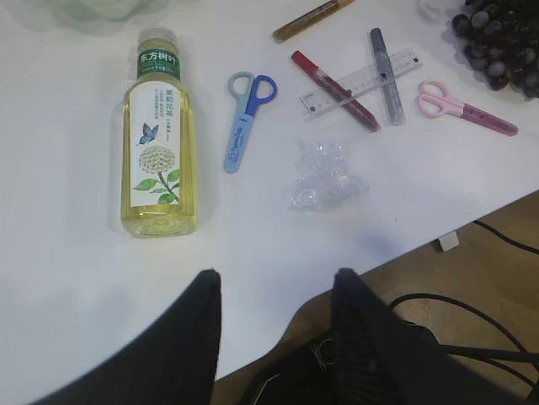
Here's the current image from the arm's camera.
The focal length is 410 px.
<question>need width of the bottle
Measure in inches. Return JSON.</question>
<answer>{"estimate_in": 2.4}</answer>
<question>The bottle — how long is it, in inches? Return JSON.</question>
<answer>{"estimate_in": 7.7}</answer>
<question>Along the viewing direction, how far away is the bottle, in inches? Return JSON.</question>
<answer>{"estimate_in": 13.7}</answer>
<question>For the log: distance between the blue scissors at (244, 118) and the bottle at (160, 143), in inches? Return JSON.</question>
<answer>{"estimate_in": 4.5}</answer>
